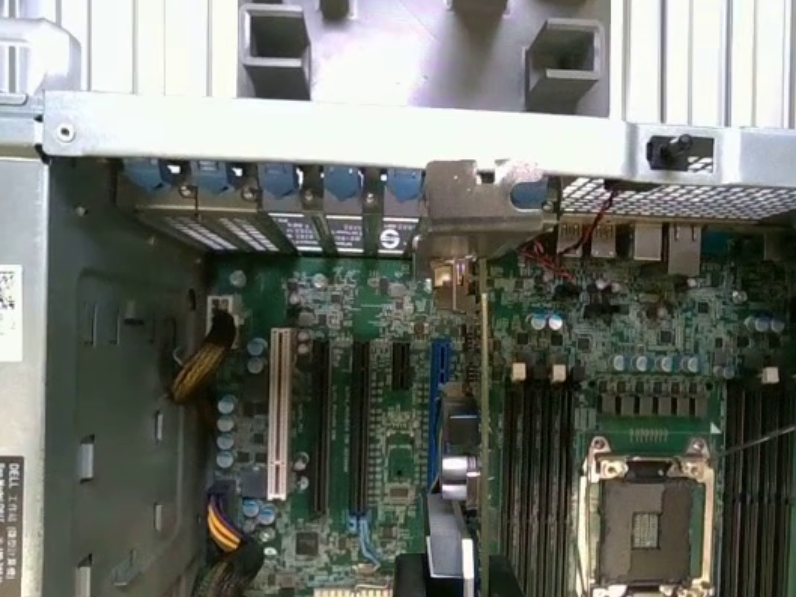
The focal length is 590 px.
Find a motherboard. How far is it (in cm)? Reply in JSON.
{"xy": [632, 373], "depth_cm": 31.9}
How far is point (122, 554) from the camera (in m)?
0.213
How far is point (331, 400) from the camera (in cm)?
30.9
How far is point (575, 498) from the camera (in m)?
0.317
